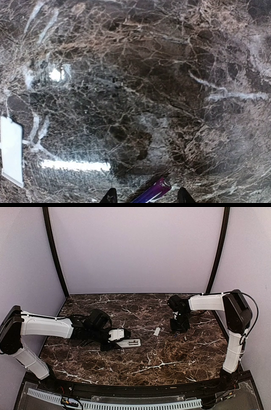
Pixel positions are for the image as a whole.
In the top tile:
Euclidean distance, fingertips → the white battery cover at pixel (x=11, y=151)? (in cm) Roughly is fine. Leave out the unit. 11
